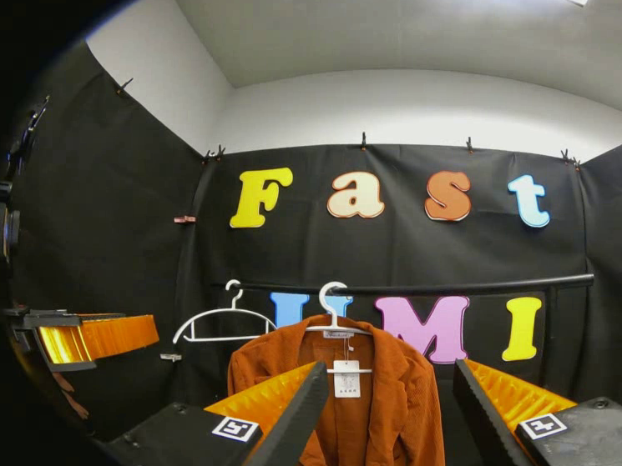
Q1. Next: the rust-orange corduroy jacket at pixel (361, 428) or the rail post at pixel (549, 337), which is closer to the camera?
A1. rail post

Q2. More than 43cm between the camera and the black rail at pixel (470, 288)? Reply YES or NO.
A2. NO

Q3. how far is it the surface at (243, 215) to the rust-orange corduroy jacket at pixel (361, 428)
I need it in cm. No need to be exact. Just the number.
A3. 109

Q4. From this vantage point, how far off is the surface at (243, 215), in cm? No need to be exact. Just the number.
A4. 125

